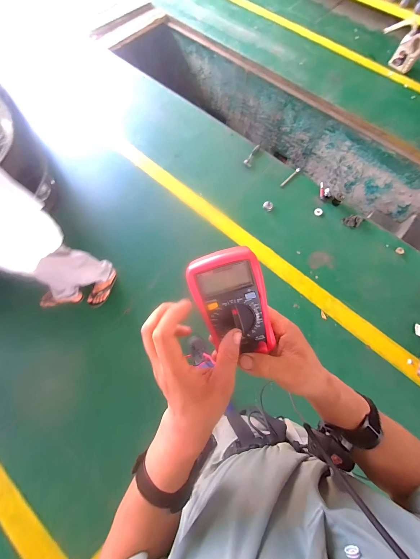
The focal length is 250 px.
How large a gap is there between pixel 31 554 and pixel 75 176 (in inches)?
76.04

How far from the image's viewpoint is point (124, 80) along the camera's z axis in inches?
84.99

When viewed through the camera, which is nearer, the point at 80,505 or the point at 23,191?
the point at 23,191

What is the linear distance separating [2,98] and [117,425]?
5.977 ft

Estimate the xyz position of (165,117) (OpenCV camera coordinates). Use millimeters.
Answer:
(-381, -1385, 2101)

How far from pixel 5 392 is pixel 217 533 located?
166.8 centimetres

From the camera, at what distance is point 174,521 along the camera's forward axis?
30.7 cm

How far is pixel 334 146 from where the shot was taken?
7.854 feet

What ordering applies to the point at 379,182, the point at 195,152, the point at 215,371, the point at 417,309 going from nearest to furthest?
the point at 215,371 < the point at 417,309 < the point at 195,152 < the point at 379,182

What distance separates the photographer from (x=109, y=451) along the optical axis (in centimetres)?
136.4

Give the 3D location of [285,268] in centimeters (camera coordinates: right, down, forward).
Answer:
(49.7, -7.2, 160.9)

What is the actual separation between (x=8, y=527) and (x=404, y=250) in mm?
2652

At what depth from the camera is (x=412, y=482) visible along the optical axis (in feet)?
1.01

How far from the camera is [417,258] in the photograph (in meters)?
1.65

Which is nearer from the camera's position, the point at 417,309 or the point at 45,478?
the point at 45,478

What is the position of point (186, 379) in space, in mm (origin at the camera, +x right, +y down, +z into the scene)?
(-23, 99, 244)

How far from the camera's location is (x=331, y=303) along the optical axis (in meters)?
1.53

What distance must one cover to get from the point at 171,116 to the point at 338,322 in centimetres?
208.4

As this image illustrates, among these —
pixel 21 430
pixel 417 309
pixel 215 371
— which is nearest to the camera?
pixel 215 371

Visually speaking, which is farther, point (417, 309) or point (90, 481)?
point (417, 309)

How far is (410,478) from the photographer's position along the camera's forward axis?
0.31 m

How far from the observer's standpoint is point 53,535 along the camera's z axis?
3.835ft

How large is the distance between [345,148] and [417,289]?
1528 millimetres
